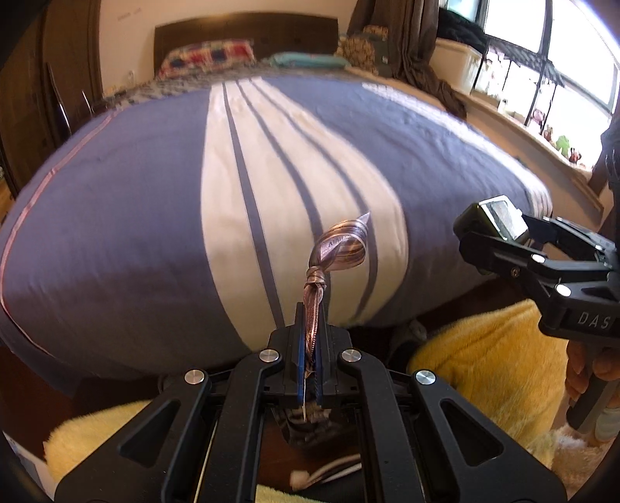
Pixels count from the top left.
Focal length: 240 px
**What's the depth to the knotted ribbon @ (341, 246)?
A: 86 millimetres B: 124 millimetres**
B

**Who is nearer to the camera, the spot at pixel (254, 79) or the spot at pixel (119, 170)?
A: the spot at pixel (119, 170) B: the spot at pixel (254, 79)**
A

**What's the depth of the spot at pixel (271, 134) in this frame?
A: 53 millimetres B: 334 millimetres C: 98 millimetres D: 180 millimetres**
B

